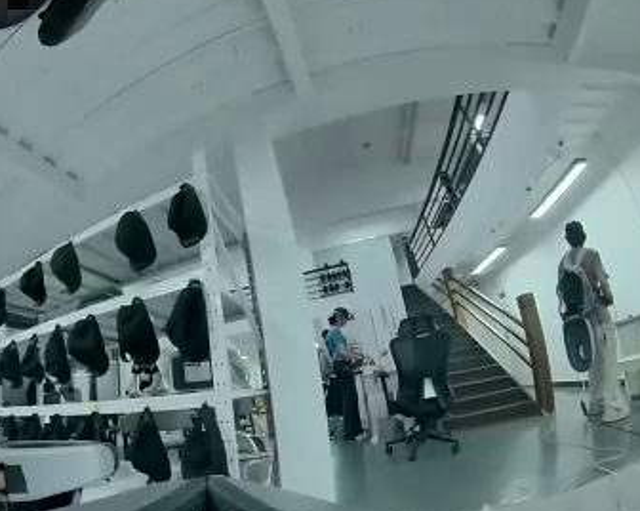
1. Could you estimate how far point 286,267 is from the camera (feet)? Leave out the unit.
4.8
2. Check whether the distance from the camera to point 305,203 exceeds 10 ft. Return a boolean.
true
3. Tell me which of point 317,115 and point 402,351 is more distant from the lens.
point 402,351
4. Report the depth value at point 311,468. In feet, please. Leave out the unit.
3.5
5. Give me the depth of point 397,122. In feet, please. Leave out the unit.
19.7
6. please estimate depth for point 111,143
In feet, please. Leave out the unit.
5.9
